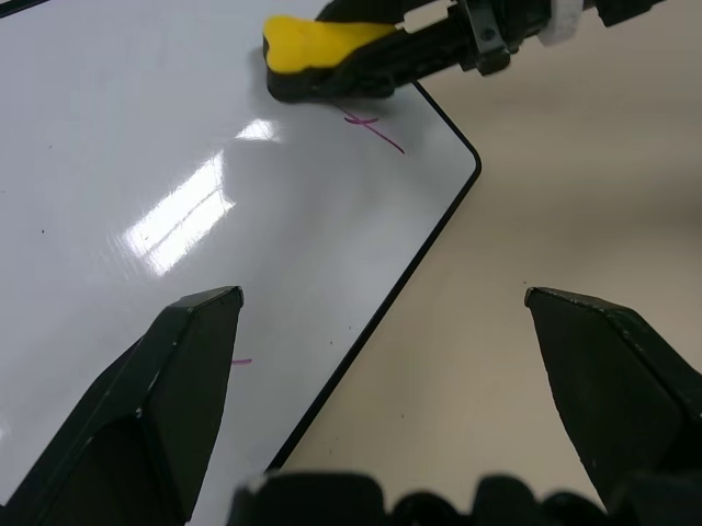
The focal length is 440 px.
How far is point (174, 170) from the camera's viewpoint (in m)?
0.18

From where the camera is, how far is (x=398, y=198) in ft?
0.79

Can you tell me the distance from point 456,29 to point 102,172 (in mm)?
157

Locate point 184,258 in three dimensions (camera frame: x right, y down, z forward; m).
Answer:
(-0.067, -0.003, 0.173)

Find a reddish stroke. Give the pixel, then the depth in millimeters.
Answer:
(361, 122), 239 millimeters

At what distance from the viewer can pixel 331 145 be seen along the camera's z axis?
225 millimetres

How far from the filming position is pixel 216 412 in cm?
8.5

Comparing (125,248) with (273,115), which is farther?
(273,115)

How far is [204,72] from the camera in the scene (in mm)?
198

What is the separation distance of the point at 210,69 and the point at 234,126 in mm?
30

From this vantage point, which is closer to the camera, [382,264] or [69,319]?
[69,319]

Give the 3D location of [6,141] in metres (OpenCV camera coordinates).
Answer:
(-0.122, -0.044, 0.151)

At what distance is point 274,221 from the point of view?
198mm

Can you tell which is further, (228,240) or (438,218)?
(438,218)

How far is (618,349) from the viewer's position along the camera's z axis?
71 millimetres

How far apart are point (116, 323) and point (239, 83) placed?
12.3 cm

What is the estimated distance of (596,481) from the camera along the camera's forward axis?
76mm

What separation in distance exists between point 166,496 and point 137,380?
0.02m
